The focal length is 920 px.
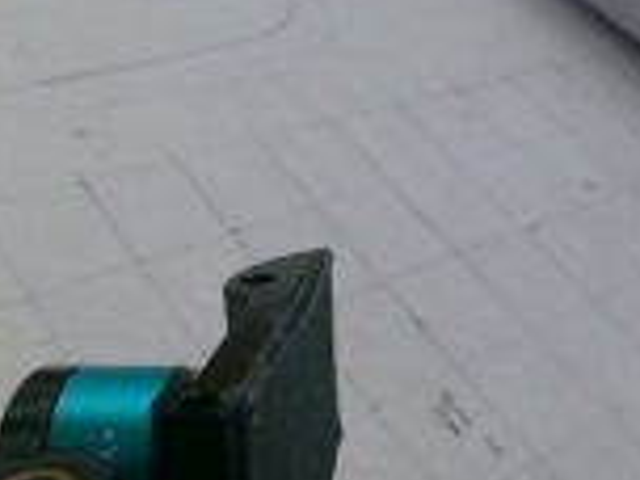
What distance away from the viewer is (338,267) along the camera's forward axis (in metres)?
0.183

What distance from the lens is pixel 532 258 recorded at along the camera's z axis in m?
0.194

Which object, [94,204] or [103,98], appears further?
[103,98]

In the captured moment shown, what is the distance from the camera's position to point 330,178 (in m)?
0.201

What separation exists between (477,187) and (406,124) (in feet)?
0.084

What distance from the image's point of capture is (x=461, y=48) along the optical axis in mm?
252

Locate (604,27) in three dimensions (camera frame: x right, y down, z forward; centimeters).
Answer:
(8.9, -6.7, 27.9)

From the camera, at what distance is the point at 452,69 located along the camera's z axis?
244 mm

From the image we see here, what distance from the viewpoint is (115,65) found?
217 mm

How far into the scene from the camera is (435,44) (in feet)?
0.825

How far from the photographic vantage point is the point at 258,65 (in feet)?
0.747

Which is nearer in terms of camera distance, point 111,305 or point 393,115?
point 111,305

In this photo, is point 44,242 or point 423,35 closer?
point 44,242

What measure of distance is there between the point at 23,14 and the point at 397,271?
10.8cm

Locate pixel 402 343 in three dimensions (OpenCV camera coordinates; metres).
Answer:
(0.016, 0.019, 0.171)

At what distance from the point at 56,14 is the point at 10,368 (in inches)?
4.09

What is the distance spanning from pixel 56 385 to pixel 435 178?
0.444 ft

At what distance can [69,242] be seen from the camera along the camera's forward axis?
0.176 m

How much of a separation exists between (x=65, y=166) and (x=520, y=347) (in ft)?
0.315

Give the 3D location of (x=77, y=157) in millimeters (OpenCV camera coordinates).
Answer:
(-47, -16, 193)

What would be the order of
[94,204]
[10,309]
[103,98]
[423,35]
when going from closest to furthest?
[10,309], [94,204], [103,98], [423,35]

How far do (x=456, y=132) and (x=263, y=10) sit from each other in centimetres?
6.2

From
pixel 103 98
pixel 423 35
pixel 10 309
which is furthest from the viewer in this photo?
pixel 423 35
